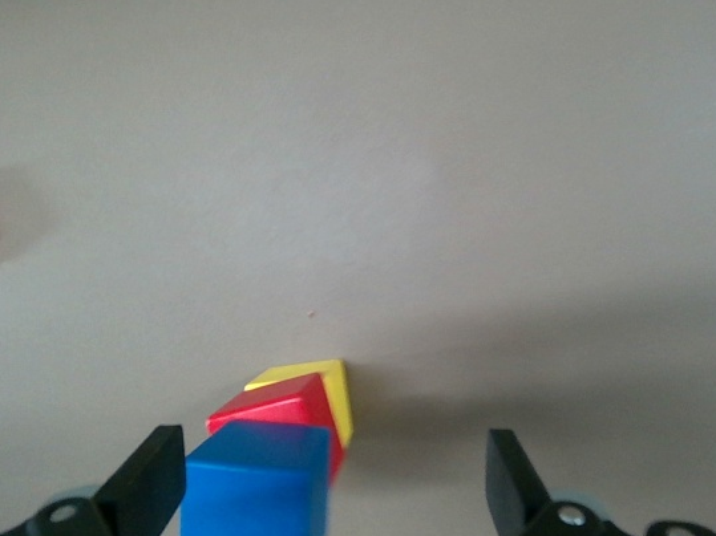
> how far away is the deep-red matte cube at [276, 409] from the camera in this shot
Roughly 23.4 centimetres
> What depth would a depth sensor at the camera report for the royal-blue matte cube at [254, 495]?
Roughly 18.1 centimetres
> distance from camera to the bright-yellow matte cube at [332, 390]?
Roughly 29.5 centimetres
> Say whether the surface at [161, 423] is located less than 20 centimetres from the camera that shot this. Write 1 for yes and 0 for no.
0
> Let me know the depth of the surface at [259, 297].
Roughly 34.0 centimetres
